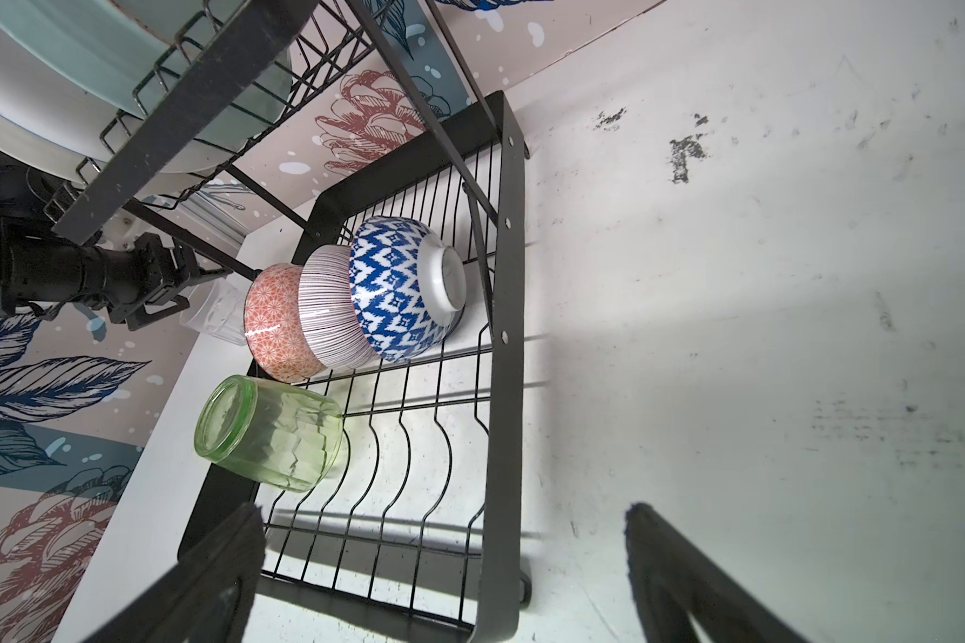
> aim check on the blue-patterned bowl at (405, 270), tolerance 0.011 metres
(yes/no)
no
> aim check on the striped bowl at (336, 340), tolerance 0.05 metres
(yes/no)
no
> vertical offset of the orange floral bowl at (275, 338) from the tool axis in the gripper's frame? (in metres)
down 0.079
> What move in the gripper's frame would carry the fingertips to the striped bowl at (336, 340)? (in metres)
left 0.086; down 0.066; forward 0.199
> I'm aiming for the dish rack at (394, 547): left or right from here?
left
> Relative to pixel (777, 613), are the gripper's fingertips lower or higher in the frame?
higher
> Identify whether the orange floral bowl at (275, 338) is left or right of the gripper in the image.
left
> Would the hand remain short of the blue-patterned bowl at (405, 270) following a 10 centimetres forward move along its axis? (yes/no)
yes
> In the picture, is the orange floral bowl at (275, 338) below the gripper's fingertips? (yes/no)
no
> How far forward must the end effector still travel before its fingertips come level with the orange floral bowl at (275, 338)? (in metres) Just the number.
0.224
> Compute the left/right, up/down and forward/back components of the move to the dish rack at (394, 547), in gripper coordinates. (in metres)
left 0.034; down 0.169; forward 0.101
